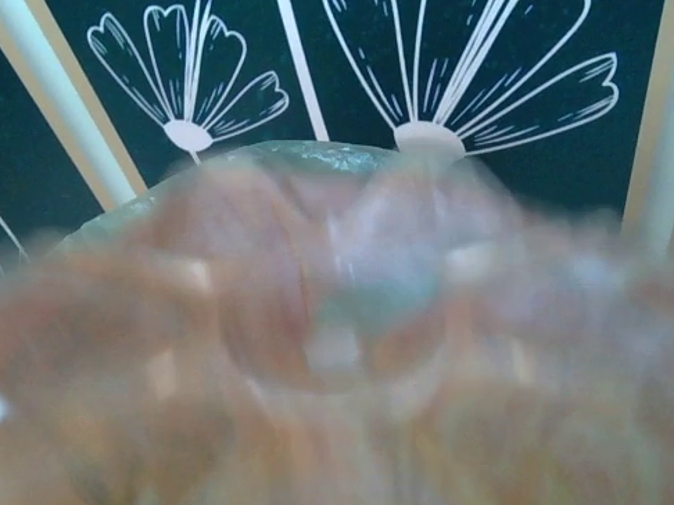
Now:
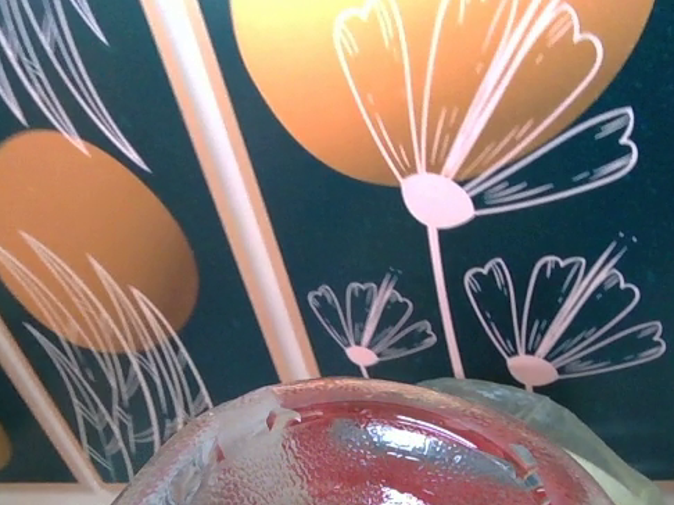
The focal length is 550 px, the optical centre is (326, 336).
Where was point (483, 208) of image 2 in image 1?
out of view
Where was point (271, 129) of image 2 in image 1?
out of view
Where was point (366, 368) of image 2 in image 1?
[198, 154]
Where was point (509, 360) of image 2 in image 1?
[397, 130]
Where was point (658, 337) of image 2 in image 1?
[609, 81]
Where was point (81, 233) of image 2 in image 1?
out of view
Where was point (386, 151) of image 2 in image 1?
out of view
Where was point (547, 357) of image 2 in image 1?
[449, 122]
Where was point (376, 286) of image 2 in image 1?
[185, 10]
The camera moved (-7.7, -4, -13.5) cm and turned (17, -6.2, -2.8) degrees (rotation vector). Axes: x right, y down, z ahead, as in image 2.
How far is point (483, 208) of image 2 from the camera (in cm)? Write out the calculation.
In image 1: out of view, so can't triangulate
Depth by eye ~ 40.8 cm
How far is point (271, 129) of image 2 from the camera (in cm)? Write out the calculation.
In image 1: out of view, so can't triangulate
Depth by eye ~ 41.5 cm
